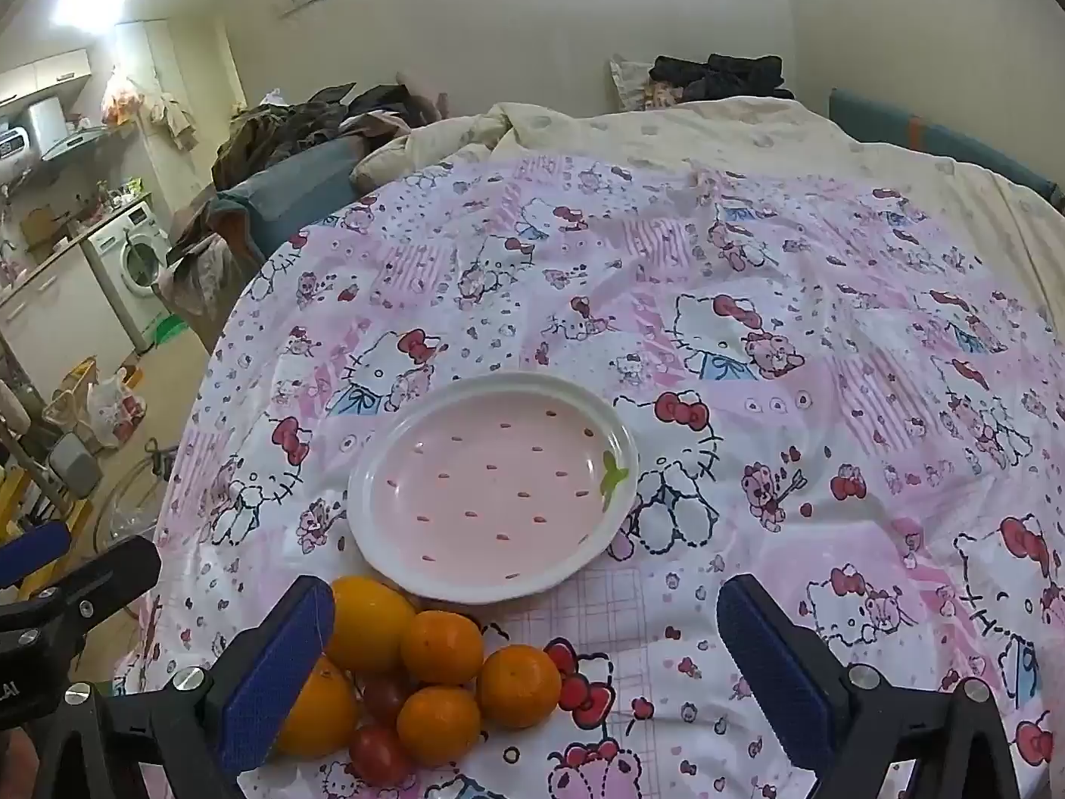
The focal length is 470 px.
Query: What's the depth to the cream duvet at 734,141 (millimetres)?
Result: Around 885mm.
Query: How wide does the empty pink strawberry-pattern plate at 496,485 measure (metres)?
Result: My estimate is 0.196m.
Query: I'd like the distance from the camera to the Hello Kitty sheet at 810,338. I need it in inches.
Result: About 13.8in from the camera.
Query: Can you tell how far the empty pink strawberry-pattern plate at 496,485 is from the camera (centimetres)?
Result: 33.5cm.
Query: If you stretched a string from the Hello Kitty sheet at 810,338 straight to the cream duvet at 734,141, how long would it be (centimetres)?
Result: approx 88.5cm
